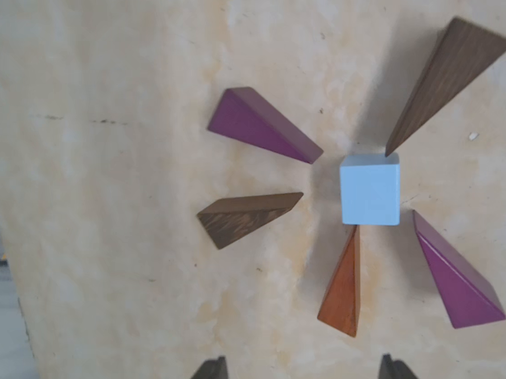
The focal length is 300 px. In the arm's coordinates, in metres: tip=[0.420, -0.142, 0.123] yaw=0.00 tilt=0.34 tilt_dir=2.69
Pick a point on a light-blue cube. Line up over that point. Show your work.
Light-blue cube: at (370, 189)
Going straight down, the gripper lands at: (342, 240)
Offset right in the picture ≈ 0.015 m
Offset up in the picture ≈ 0.034 m
Picture right, in the arm's axes = (cos(yaw), sin(yaw)) = (cos(0.00), sin(0.00)) = (1.000, 0.000)
Picture up, in the arm's axes = (-sin(yaw), cos(yaw)) = (0.000, 1.000)
Move = offset right × picture right + offset up × picture up = 0.015 × (1.000, 0.000) + 0.034 × (0.000, 1.000) = (0.015, 0.034) m
New position = tip + move = (0.420, -0.142) + (0.015, 0.034) = (0.435, -0.108) m
Distance to move = √(0.015² + 0.034²) = 0.037 m
Lined up before moving (within 0.02 m)? 0.037 ≥ 0.02, so no
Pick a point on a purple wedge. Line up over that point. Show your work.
Purple wedge: at (461, 277)
Going straight down, the gripper lands at: (342, 240)
Offset right in the picture ≈ 0.062 m
Offset up in the picture ≈ -0.007 m
Picture right, in the arm's axes = (cos(yaw), sin(yaw)) = (cos(0.00), sin(0.00)) = (1.000, 0.000)
Picture up, in the arm's axes = (-sin(yaw), cos(yaw)) = (0.000, 1.000)
Move = offset right × picture right + offset up × picture up = 0.062 × (1.000, 0.000) + (-0.007) × (0.000, 1.000) = (0.062, -0.007) m
New position = tip + move = (0.420, -0.142) + (0.062, -0.007) = (0.482, -0.149) m
Distance to move = √(0.062² + (-0.007)²) = 0.062 m
Lined up before moving (within 0.02 m)? 0.062 ≥ 0.02, so no
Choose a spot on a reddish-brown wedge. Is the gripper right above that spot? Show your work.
Reddish-brown wedge: at (344, 286)
Going straight down, the gripper lands at: (342, 240)
Offset right in the picture ≈ 0.003 m
Offset up in the picture ≈ -0.024 m
Picture right, in the arm's axes = (cos(yaw), sin(yaw)) = (cos(0.00), sin(0.00)) = (1.000, 0.000)
Picture up, in the arm's axes = (-sin(yaw), cos(yaw)) = (0.000, 1.000)
Move = offset right × picture right + offset up × picture up = 0.003 × (1.000, 0.000) + (-0.024) × (0.000, 1.000) = (0.003, -0.024) m
New position = tip + move = (0.420, -0.142) + (0.003, -0.024) = (0.423, -0.166) m
Distance to move = √(0.003² + (-0.024)²) = 0.024 m
Lined up (within 0.02 m)? 0.024 ≥ 0.02, so no
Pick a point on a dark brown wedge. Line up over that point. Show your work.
Dark brown wedge: at (446, 80)
Going straight down, the gripper lands at: (342, 240)
Offset right in the picture ≈ 0.042 m
Offset up in the picture ≈ 0.082 m
Picture right, in the arm's axes = (cos(yaw), sin(yaw)) = (cos(0.00), sin(0.00)) = (1.000, 0.000)
Picture up, in the arm's axes = (-sin(yaw), cos(yaw)) = (0.000, 1.000)
Move = offset right × picture right + offset up × picture up = 0.042 × (1.000, 0.000) + 0.082 × (0.000, 1.000) = (0.042, 0.082) m
New position = tip + move = (0.420, -0.142) + (0.042, 0.082) = (0.462, -0.060) m
Distance to move = √(0.042² + 0.082²) = 0.092 m
Lined up before moving (within 0.02 m)? 0.092 ≥ 0.02, so no
